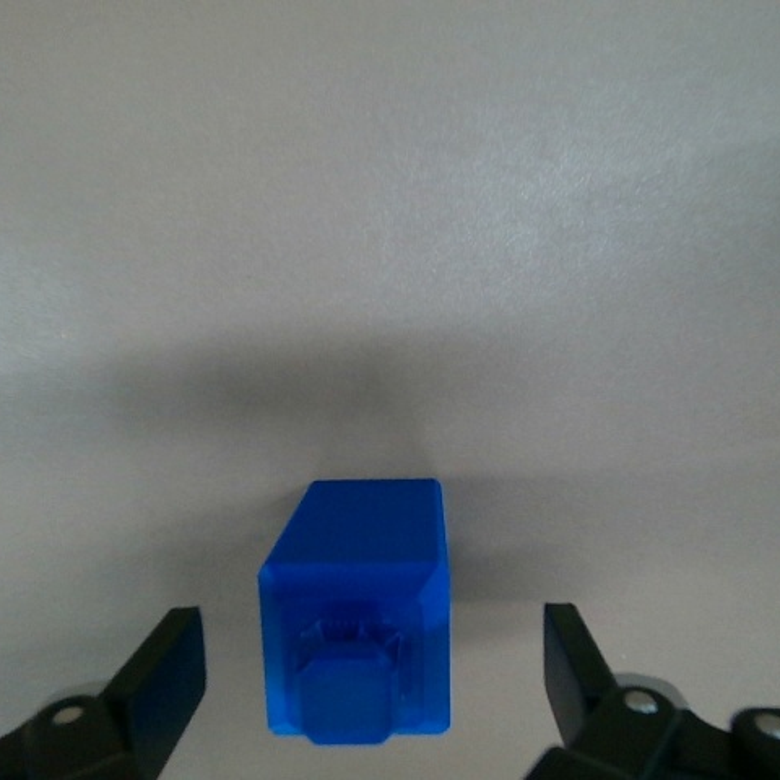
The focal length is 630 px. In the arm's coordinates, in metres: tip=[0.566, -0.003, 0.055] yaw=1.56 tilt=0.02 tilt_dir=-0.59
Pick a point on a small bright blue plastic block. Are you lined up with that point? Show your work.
Small bright blue plastic block: at (355, 576)
Going straight down, the gripper lands at: (379, 606)
Offset right in the image ≈ -0.005 m
Offset up in the image ≈ 0.011 m
Image right, in the arm's axes = (cos(yaw), sin(yaw)) = (cos(1.56), sin(1.56)) = (0.011, 1.000)
Image up, in the arm's axes = (-sin(yaw), cos(yaw)) = (-1.000, 0.011)
Move = offset right × image right + offset up × image up = -0.005 × (0.011, 1.000) + 0.011 × (-1.000, 0.011) = (-0.011, -0.005) m
Target = tip + move = (0.566, -0.003) + (-0.011, -0.005) = (0.555, -0.008) m
Length of the move = √((-0.011)² + (-0.005)²) = 0.012 m
Lined up (within 0.02 m)? 0.012 < 0.02, so yes
